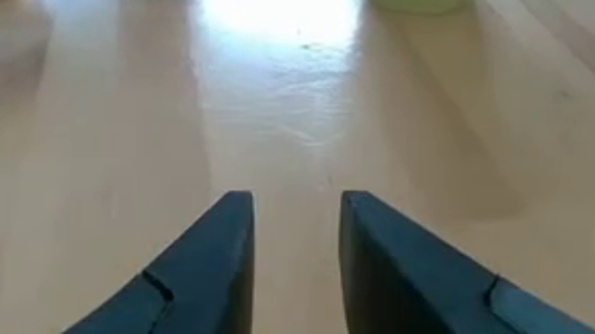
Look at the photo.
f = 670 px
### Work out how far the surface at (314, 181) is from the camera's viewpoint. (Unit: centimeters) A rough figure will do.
Estimated at 33 cm.

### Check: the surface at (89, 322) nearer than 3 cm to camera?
no

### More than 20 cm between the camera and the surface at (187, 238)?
no

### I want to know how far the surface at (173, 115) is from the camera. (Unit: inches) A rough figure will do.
It's 14 in away.

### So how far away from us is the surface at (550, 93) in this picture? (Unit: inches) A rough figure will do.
Looks like 16 in.

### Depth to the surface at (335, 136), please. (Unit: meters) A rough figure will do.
Approximately 0.35 m.

